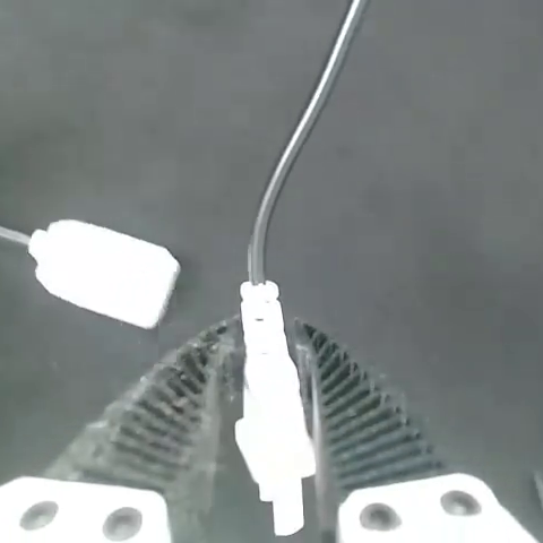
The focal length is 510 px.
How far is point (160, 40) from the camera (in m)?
0.216
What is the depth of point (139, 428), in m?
0.090
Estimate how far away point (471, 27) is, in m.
0.223
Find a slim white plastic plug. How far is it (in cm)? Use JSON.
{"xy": [269, 419], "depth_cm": 11.7}
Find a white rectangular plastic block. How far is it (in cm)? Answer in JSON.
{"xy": [105, 272], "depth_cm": 22.4}
